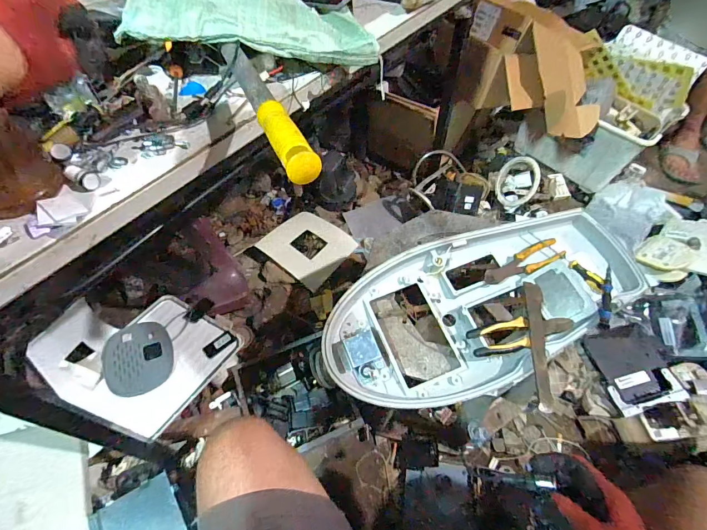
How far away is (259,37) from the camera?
0.468 m

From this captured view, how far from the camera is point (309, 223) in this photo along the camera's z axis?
1.257m

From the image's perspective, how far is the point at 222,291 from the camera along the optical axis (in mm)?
1063

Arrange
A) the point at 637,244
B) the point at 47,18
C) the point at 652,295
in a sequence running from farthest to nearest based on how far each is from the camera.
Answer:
the point at 637,244 > the point at 652,295 > the point at 47,18

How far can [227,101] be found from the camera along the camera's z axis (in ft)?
1.628

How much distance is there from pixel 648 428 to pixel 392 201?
3.171 feet

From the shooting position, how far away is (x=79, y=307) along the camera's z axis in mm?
873

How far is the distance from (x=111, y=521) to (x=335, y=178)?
1047 mm

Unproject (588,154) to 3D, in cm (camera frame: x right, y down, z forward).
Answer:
(79.3, -37.3, 123.0)

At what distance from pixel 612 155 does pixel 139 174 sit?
1.360 metres

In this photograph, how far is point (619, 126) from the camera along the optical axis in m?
1.180

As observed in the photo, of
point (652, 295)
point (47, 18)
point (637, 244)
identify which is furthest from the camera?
point (637, 244)

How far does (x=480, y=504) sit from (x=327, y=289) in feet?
2.146

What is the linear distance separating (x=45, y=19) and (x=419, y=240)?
67.5 centimetres

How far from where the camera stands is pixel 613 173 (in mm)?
1226

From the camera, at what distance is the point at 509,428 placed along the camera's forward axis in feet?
3.006

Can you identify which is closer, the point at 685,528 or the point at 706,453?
the point at 685,528

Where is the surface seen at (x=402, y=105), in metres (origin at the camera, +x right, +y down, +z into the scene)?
(0.159, -0.521, 1.191)

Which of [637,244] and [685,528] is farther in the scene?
[637,244]

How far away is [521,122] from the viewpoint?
4.450ft

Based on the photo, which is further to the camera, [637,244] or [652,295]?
[637,244]

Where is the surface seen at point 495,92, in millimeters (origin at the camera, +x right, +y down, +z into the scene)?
(411, -499, 1053)

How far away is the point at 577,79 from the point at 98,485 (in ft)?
5.387
